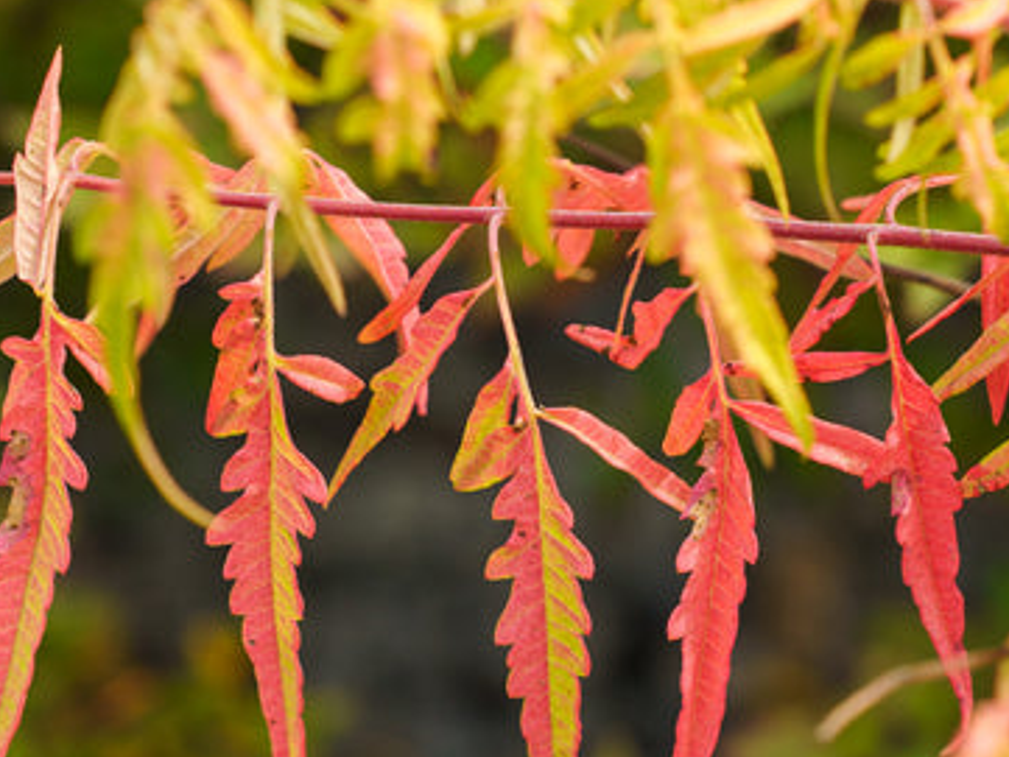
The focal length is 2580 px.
**How far away does the green leaflet near 722,238 sit from the point where this was shot (cm)?**
27.6cm

**Of the two, the red leaflet near 20,554 and the spot at pixel 694,185, which one is farther back?**
the red leaflet near 20,554

**Now find how far the red leaflet near 20,554 is from the green leaflet near 722,238. In cm, please.**
10.0cm

**how far away is the spot at pixel 702,135 from the camera in this shot
In cm, please.**
27.8cm

**Kindly provide the distance between the spot at pixel 694,185 and the spot at pixel 702,135. In cm, please.**
0.6cm

**Kindly provide the distance between the spot at pixel 683,146 and the spot at pixel 926,560. In cm, please.**
8.6cm

**Does the camera see the spot at pixel 926,560 from a shorter distance than the spot at pixel 683,146?**
nope

